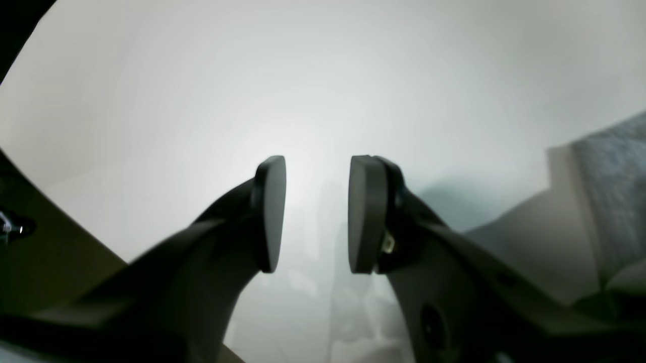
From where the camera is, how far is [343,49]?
0.553 ft

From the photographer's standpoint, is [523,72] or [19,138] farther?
[19,138]

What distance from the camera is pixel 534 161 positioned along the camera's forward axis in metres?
0.14

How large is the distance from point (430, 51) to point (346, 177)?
3.37 inches

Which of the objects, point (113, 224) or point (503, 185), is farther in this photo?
point (113, 224)

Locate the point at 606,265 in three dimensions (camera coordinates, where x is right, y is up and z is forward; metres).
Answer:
(0.129, -0.038, 0.124)

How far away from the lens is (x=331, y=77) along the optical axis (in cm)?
17.0

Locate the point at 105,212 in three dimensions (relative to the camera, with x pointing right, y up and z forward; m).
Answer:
(-0.181, -0.023, 0.221)

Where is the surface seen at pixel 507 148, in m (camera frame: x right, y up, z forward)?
(0.092, 0.018, 0.140)

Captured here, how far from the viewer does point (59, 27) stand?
24.7 centimetres

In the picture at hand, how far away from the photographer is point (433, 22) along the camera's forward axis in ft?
0.50

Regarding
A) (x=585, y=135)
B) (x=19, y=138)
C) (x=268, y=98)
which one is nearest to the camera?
(x=585, y=135)

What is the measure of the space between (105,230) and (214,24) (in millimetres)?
183

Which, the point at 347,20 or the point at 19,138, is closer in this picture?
the point at 347,20

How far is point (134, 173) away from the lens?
213mm

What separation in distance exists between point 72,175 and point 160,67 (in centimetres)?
12.6

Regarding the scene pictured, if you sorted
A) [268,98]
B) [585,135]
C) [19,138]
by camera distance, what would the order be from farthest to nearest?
[19,138] > [268,98] > [585,135]

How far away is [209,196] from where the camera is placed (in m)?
0.19

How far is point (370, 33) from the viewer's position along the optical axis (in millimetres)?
164

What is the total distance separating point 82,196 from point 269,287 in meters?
0.19

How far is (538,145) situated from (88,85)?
33.2cm

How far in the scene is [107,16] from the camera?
22.9 centimetres

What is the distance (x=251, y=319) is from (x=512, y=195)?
6.65 inches
